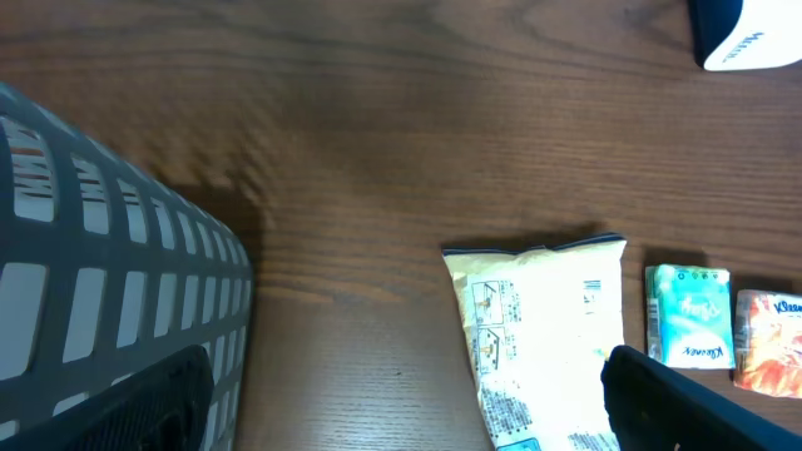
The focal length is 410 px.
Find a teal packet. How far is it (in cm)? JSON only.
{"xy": [689, 326], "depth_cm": 29.1}
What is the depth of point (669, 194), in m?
0.34
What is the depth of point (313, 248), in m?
0.33
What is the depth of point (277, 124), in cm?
34.3
